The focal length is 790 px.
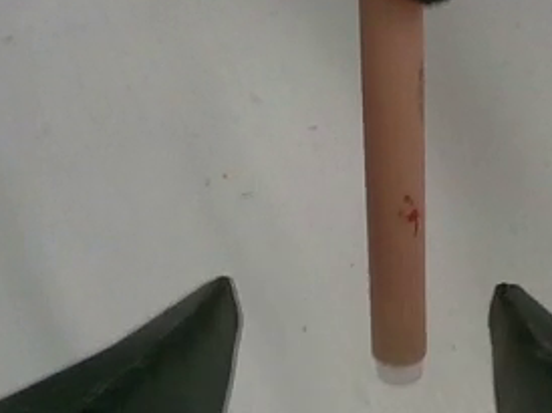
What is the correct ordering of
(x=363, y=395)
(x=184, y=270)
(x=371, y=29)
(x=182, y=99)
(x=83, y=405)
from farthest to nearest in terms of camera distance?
(x=182, y=99), (x=184, y=270), (x=363, y=395), (x=371, y=29), (x=83, y=405)

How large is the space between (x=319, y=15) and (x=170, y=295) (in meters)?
0.156

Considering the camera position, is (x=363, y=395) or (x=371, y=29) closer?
(x=371, y=29)

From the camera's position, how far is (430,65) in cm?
38.1

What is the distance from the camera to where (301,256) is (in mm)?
353

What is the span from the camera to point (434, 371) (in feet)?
1.081

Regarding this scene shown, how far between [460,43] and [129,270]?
191 millimetres

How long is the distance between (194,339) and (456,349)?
232 mm

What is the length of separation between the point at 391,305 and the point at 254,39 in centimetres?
26.4

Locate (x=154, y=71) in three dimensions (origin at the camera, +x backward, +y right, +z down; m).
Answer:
(-0.393, -0.057, -0.065)

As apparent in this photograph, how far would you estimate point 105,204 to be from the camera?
0.371 meters

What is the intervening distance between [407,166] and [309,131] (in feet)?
0.776

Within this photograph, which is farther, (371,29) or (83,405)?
(371,29)

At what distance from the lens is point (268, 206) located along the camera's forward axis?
1.191 ft

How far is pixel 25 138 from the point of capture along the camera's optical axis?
0.387 m

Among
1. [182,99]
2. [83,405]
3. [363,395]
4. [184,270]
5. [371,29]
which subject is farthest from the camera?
[182,99]

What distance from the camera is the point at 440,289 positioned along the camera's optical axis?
0.342 meters

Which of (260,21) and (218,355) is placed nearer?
(218,355)

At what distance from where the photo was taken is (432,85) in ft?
1.238

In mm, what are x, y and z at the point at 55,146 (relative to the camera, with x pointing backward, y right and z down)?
(-384, -100, -28)

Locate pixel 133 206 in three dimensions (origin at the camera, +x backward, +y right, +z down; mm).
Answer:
(-369, -63, 0)

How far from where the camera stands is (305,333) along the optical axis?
0.341 m

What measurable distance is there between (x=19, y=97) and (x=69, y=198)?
2.33 inches
